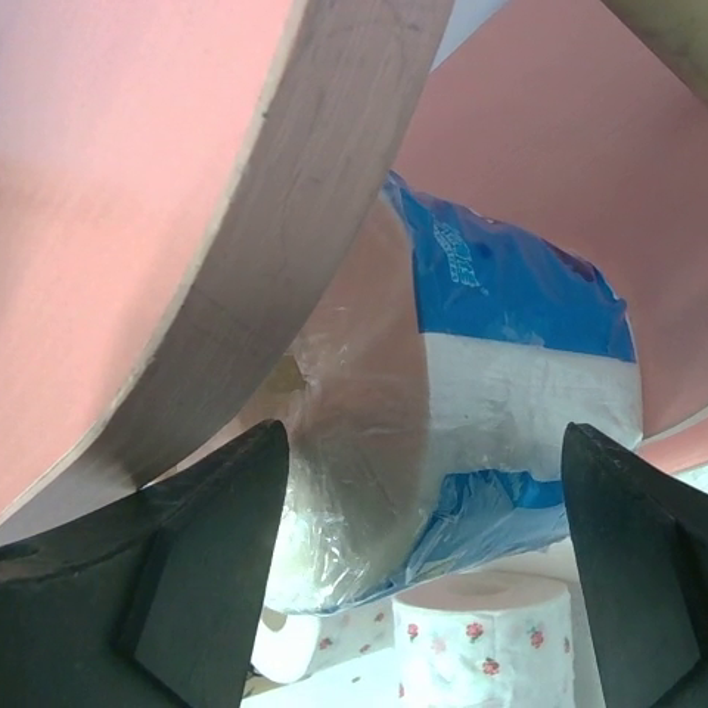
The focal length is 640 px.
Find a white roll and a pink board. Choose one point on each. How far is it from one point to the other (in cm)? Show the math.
White roll: at (481, 623), depth ≈ 35.9 cm
Pink board: at (564, 139), depth ≈ 23.0 cm
Difference in the image plane ≈ 22.9 cm
Depth difference = 35.9 - 23.0 = 12.9 cm
Distance = √(difference in the image plane² + depth difference²) = √(22.9² + 12.9²) = 26.3 cm
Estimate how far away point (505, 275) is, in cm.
15.3
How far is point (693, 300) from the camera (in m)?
0.194
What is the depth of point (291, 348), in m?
0.150
